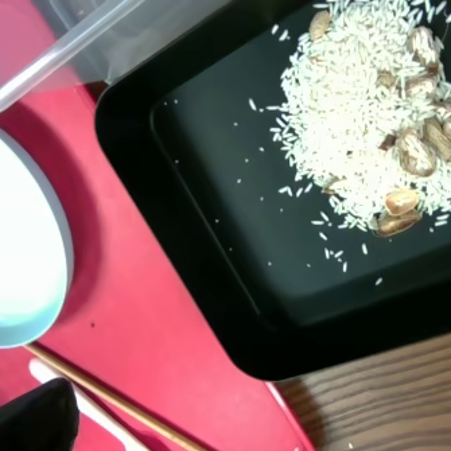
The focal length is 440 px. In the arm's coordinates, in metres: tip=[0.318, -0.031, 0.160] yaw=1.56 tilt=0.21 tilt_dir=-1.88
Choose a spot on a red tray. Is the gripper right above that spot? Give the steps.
Red tray: pixel (129, 331)
Spot straight below the gripper: (346, 201)
Offset right in the picture: about -0.153 m
Offset up in the picture: about -0.111 m
Picture right, in the arm's axes = (cos(yaw), sin(yaw)) = (cos(1.56), sin(1.56)) = (0.011, 1.000)
Picture up, in the arm's axes = (-sin(yaw), cos(yaw)) = (-1.000, 0.011)
Move = offset right * picture right + offset up * picture up = -0.153 * (0.011, 1.000) + (-0.111) * (-1.000, 0.011) = (0.109, -0.154) m
Target = tip + move = (0.318, -0.031) + (0.109, -0.154) = (0.427, -0.185) m
Length of the move = sqrt(0.109^2 + (-0.154)^2) = 0.189 m
Lined up (within 0.02 m)? 0.189 >= 0.02, so no
